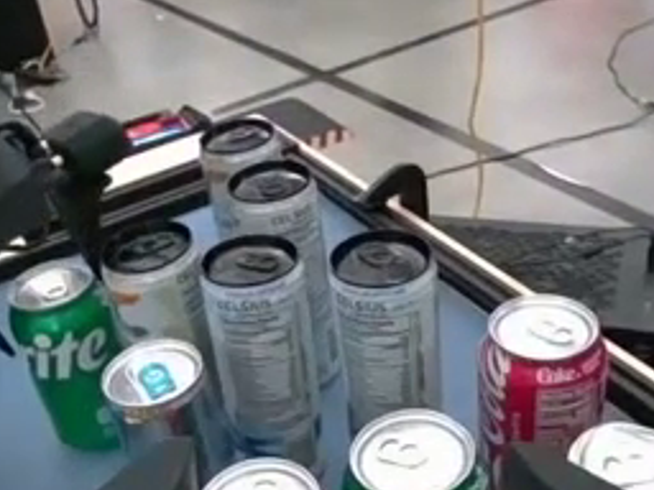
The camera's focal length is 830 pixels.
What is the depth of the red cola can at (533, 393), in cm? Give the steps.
Real span ~ 6.0 cm
Edge pixels: (481, 393), (604, 393)
Apparent span = 604 - 481 = 123 px
Distance = focal length * real span / apparent span = 830 * 6.0 / 123 = 40.5 cm
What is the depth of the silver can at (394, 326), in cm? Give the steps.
Real span ~ 5.2 cm
Edge pixels: (340, 334), (439, 320)
Apparent span = sqrt((439 - 340)**2 + (334 - 320)**2) = 100 px
Distance = focal length * real span / apparent span = 830 * 5.2 / 100 = 43.2 cm
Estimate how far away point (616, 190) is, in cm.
240.7
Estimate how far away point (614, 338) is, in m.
1.031
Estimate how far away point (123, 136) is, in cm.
50.9
